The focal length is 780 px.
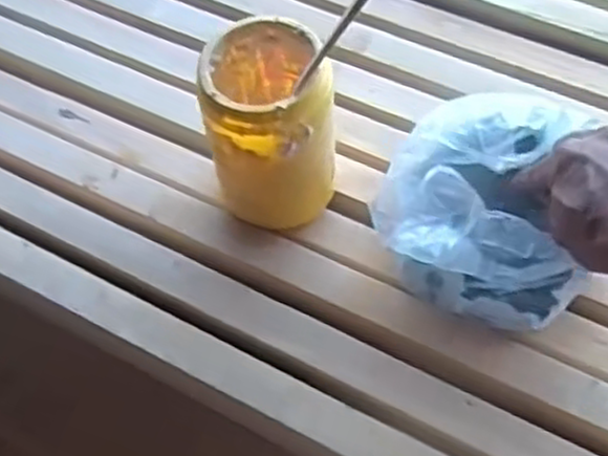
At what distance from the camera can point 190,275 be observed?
60.8cm

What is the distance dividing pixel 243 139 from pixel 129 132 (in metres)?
0.21

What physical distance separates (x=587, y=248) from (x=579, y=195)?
3.4 cm

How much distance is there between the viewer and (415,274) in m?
0.59

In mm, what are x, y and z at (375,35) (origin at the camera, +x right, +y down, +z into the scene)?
(65, -176, 730)

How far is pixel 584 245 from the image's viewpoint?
0.49 m

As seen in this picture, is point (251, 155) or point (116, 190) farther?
point (116, 190)

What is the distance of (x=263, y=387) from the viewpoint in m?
0.56

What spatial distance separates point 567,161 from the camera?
505mm

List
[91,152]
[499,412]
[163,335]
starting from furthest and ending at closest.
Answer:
1. [91,152]
2. [163,335]
3. [499,412]

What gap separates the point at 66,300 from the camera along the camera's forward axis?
1.954 feet

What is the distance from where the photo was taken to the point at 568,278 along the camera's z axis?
21.31 inches

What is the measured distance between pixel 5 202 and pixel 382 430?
34.7cm

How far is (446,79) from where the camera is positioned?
0.71 meters

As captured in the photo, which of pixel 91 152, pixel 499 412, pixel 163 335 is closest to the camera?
pixel 499 412

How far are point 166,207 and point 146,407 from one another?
173 mm

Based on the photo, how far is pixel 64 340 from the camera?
2.209 ft

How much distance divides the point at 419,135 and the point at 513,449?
8.91 inches

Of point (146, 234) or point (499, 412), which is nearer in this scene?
point (499, 412)

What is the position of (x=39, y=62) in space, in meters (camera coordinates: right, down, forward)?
(-0.281, -0.175, 0.835)

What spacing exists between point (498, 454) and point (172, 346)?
0.25 metres

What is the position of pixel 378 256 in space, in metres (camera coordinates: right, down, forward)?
(0.058, 0.022, 0.613)

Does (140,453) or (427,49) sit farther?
(427,49)
